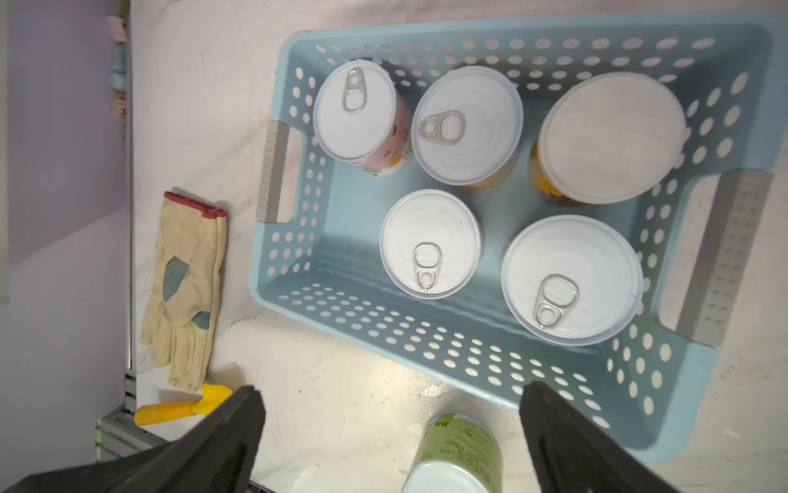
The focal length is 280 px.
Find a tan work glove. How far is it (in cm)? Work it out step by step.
Position in the image: (185, 290)
Opposite edges: (169, 382), (199, 202)
Size in the image = sqrt((199 - 169)^2 + (382 - 202)^2) = 182 px
Real size: about 25.2 cm
Depth = focal length * real size / size in the image = 280 * 25.2 / 182 = 38.8 cm
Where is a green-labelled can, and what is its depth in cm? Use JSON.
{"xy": [458, 452], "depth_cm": 21.5}
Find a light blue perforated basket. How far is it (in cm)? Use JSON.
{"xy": [426, 337], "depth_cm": 22.4}
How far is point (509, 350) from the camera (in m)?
0.228
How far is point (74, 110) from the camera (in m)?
0.450
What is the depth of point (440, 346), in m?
0.214
